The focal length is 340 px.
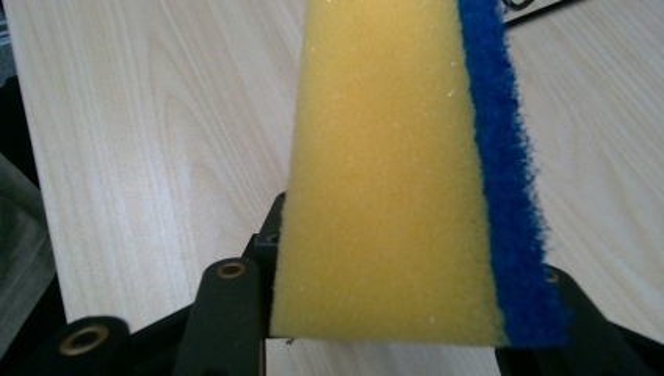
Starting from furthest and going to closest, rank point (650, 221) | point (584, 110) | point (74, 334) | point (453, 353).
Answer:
point (584, 110), point (650, 221), point (453, 353), point (74, 334)

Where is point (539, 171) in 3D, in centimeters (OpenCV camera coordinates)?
(10.4, -0.9, 16.7)

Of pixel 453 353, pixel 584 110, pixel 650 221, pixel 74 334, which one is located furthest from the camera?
pixel 584 110

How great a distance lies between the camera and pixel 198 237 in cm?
15.3

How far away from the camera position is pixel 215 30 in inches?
7.60

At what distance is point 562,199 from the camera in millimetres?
163

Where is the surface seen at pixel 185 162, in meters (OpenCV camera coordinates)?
(-0.070, -0.013, 0.164)

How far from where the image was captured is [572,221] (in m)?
0.16

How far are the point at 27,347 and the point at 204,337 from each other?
22.3 centimetres

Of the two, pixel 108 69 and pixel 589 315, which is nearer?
pixel 589 315

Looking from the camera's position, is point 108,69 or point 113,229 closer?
point 113,229

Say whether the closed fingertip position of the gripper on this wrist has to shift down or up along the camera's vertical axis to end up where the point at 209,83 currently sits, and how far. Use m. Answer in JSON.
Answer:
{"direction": "up", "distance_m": 0.064}

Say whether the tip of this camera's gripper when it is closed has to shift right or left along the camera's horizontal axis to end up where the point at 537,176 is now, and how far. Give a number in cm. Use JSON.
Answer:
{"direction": "right", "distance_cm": 9.3}

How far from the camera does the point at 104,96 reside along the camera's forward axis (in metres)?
0.17

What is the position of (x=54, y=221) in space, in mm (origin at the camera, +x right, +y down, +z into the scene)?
(-125, 15, 152)

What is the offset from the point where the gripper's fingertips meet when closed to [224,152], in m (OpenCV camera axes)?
(-0.061, -0.026, 0.055)

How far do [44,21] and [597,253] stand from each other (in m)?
0.31

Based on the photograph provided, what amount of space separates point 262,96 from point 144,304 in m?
0.11

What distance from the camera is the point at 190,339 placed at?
0.201 feet

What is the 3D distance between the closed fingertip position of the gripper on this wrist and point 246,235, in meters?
0.06

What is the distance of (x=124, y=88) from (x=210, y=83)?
4.5cm

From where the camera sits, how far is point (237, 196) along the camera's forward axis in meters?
0.16

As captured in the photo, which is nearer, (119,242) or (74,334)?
(74,334)

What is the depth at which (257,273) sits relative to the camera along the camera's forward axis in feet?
0.26

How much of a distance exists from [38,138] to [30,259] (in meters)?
0.11

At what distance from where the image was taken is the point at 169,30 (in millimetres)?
192

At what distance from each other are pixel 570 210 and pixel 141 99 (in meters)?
0.22
